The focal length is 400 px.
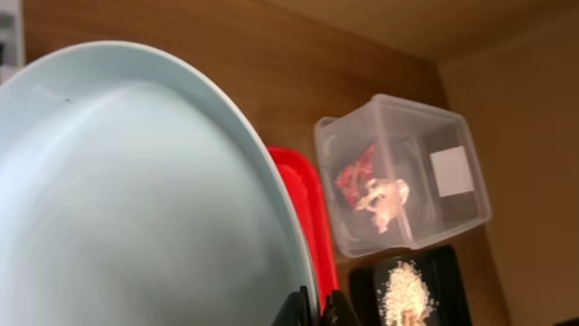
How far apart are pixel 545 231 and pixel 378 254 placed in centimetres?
49.2

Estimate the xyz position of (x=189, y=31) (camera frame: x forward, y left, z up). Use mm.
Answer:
(416, 102, 134)

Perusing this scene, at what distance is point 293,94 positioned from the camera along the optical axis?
20.04 inches

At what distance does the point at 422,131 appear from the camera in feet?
2.201

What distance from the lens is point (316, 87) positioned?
55.0 centimetres

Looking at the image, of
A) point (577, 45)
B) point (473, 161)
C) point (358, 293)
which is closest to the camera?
point (358, 293)

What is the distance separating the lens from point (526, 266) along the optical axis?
0.836 m

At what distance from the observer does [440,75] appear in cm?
93.3

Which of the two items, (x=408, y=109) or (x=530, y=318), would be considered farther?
(x=530, y=318)

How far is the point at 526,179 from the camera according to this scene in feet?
2.701

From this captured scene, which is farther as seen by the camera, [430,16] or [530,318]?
[530,318]

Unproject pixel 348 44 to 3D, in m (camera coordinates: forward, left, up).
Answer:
(0.647, -0.097, 0.193)

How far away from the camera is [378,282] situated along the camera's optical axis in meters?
0.526

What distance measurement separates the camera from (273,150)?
43.6cm

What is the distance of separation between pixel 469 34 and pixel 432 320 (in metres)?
0.570

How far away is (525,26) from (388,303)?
646mm

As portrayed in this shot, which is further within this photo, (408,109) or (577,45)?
(577,45)

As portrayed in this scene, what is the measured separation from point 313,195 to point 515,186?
1.982 ft

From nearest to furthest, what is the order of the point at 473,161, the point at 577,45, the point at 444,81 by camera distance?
the point at 473,161 → the point at 577,45 → the point at 444,81

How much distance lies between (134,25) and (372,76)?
42.2cm

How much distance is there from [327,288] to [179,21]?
0.322 metres

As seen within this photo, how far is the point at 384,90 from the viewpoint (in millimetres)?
700

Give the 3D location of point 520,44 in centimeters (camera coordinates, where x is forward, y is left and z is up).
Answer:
(81.3, -49.5, 25.3)
